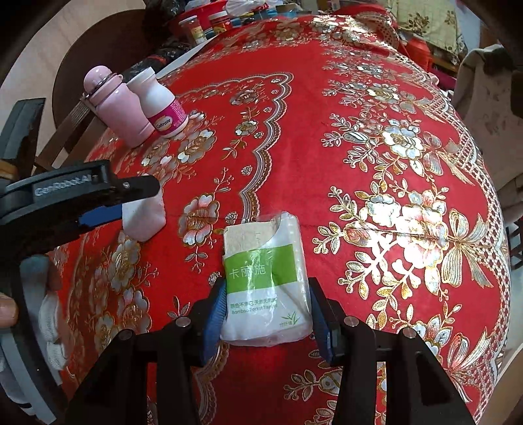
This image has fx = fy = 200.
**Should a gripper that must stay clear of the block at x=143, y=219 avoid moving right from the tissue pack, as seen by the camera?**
no

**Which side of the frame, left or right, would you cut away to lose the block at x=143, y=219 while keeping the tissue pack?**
left

